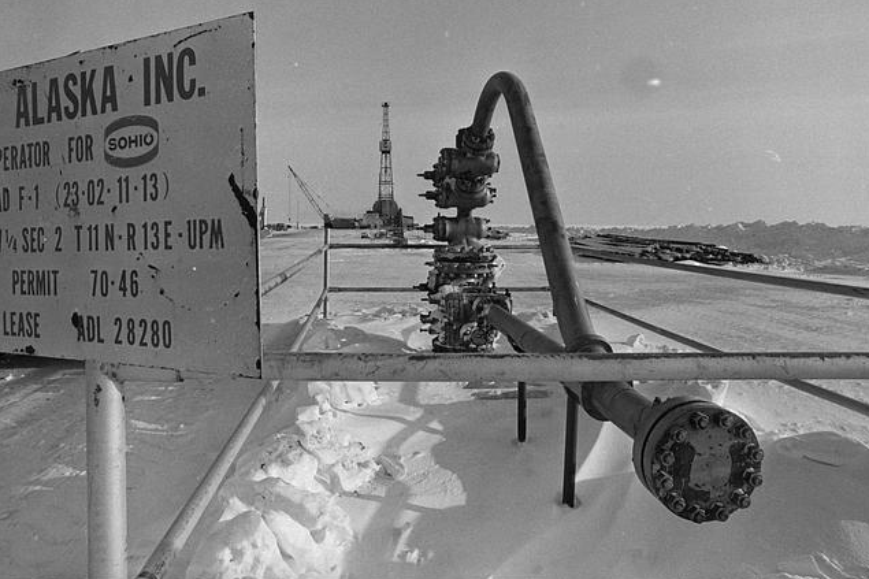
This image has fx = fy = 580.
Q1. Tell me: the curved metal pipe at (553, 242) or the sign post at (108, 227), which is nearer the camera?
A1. The sign post

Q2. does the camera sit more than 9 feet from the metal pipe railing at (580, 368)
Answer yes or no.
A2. No

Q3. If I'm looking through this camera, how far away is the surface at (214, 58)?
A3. 4.8 feet

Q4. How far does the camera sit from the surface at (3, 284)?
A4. 5.6 feet

